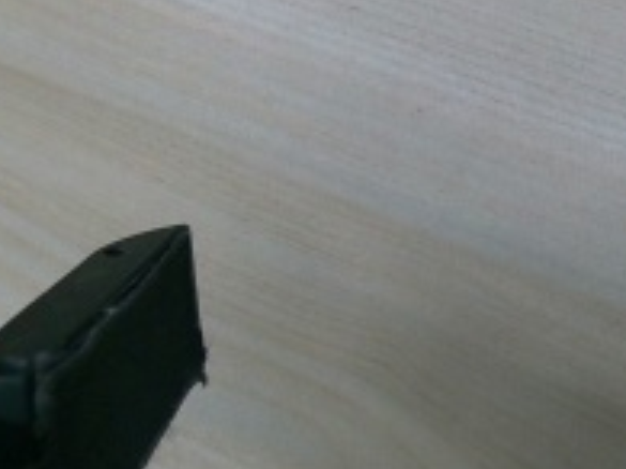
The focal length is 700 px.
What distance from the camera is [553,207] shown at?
0.435 ft

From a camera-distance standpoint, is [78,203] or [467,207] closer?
[467,207]

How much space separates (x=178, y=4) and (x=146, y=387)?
0.351 ft

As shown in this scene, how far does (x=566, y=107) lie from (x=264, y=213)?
0.216 ft

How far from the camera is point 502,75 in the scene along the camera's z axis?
0.14m

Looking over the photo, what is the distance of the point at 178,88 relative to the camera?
158 millimetres

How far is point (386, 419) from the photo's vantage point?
5.19 inches

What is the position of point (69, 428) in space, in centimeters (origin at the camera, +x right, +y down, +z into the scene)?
(-2.2, 1.8, 6.8)

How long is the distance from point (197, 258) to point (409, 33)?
0.213 feet

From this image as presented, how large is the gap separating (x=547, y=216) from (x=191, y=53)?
0.09 meters

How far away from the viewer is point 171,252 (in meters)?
0.09

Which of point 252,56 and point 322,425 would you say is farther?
point 252,56

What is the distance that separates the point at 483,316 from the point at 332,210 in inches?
1.46

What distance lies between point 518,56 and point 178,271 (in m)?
0.09

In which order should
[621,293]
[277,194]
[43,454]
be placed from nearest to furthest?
[43,454], [621,293], [277,194]

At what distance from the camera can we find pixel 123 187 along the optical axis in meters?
0.16

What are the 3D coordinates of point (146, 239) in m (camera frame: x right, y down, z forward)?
(-0.020, 0.001, 0.093)

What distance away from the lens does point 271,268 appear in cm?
14.4

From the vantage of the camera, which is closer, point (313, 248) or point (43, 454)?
point (43, 454)

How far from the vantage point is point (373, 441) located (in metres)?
0.13

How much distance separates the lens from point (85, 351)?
7.1 centimetres

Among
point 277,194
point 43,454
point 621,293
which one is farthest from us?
point 277,194

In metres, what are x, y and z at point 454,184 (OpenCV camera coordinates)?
(0.029, -0.010, 0.139)
